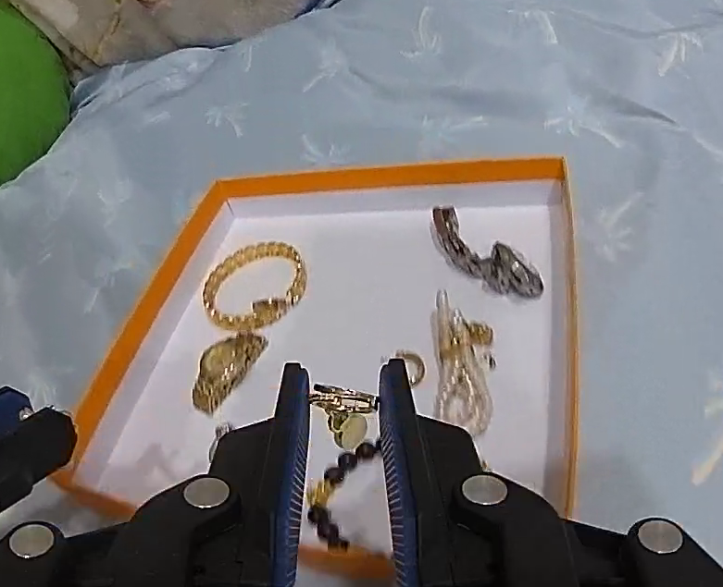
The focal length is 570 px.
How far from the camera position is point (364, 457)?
0.22 metres

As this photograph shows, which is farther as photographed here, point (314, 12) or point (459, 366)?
point (314, 12)

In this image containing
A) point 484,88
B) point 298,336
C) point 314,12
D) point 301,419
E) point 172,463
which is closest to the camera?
point 301,419

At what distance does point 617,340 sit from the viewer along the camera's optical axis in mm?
229

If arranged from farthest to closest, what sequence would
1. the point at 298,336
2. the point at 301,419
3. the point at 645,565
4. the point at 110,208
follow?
1. the point at 110,208
2. the point at 298,336
3. the point at 301,419
4. the point at 645,565

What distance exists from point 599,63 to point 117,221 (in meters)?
0.35

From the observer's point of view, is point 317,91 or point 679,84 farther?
point 317,91

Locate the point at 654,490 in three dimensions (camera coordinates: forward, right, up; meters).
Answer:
(0.182, 0.107, -0.074)

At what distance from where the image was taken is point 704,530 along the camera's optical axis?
16.5 centimetres

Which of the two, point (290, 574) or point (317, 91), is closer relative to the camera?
point (290, 574)

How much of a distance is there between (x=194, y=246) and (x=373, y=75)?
189 mm

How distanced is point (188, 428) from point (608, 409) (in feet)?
0.60

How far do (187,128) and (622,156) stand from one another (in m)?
0.32

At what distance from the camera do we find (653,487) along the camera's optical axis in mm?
183

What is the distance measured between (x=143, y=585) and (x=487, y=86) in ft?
1.18

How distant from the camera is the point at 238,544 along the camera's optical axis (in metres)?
0.07

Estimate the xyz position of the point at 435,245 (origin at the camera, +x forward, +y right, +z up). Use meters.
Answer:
(0.296, 0.039, 0.025)

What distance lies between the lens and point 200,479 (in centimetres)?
8.2

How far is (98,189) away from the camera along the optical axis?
42.0 centimetres

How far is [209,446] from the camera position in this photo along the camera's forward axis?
24.5 centimetres

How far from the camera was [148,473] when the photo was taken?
0.24m

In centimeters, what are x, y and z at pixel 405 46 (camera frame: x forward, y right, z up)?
(39.3, 3.3, 18.1)

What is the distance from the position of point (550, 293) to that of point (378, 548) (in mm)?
136
